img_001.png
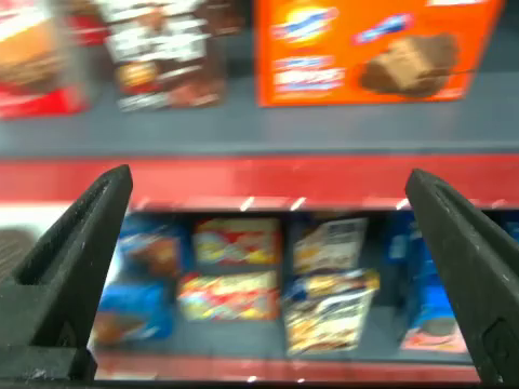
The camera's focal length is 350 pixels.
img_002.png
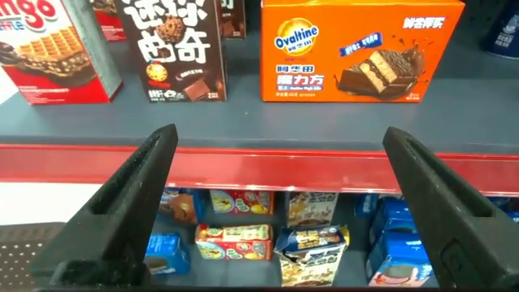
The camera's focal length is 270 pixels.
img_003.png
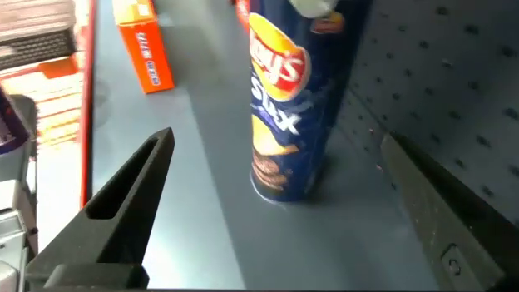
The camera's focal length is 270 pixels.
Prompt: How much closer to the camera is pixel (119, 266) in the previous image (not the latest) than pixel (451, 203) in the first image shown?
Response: 4.1 cm

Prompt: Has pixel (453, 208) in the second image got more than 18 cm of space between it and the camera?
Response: No

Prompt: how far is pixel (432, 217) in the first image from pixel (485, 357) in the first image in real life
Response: 4.0 cm

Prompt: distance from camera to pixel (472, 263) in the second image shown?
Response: 7.3 cm

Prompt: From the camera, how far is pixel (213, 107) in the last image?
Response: 36.2 cm

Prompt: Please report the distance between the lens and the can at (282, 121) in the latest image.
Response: 18.3 cm

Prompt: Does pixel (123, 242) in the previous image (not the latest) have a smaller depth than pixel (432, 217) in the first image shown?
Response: Yes

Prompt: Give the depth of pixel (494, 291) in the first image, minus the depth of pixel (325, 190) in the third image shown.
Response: -19.9 cm

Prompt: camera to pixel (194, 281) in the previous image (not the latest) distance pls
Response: 52.0 cm

